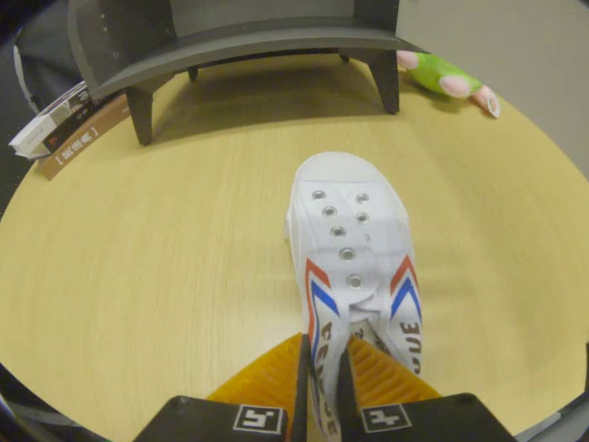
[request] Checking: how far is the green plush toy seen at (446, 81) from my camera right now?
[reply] 29.9 centimetres.
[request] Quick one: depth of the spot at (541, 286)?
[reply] 17.2 centimetres.
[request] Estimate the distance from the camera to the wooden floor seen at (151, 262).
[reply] 22.4 centimetres.
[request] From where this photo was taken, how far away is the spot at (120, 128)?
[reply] 38.9 centimetres.
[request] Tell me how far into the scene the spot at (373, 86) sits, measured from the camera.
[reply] 38.6 centimetres.
